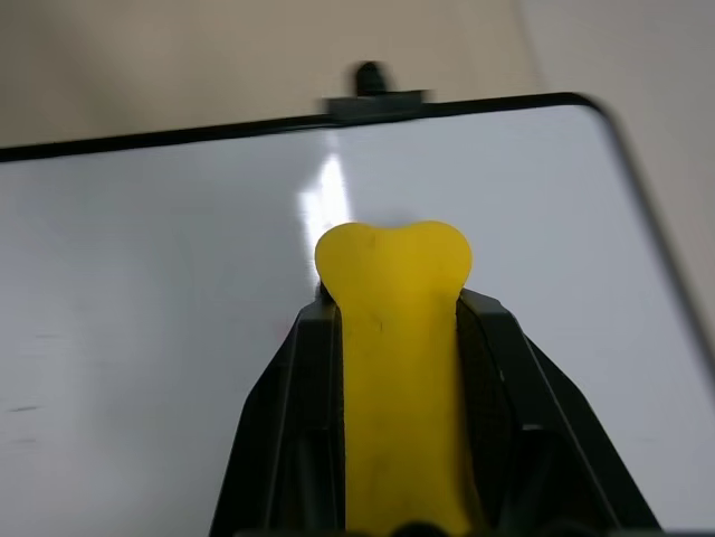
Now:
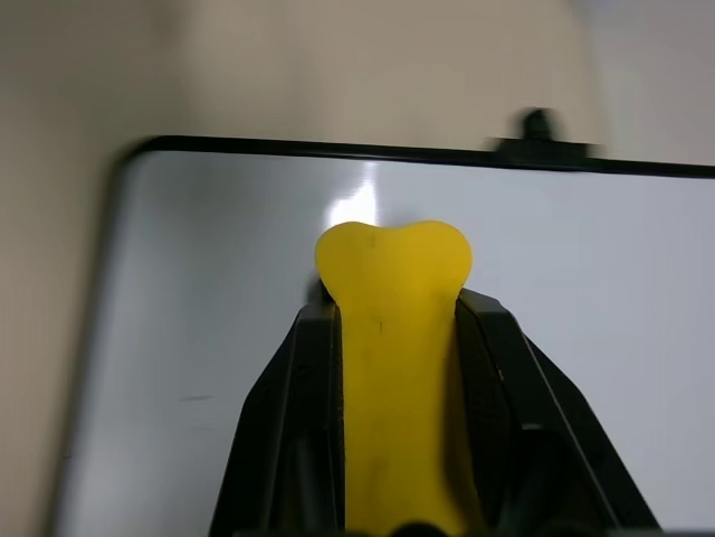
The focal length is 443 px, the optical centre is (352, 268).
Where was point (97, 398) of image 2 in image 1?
out of view
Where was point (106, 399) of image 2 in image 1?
out of view
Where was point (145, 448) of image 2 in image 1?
out of view
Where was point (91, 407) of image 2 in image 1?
out of view
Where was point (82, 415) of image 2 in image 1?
out of view
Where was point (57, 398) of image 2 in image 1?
out of view
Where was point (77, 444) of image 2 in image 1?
out of view
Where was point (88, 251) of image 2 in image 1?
out of view
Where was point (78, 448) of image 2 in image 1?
out of view
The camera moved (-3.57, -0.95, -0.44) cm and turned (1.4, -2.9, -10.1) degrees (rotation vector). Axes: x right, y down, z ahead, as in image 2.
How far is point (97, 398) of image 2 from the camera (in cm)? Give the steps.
Same point in image 1: out of view, so can't triangulate
Depth by eye ≈ 10.4 cm
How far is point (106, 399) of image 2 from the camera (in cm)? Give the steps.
Same point in image 1: out of view, so can't triangulate
Depth by eye ≈ 10.4 cm
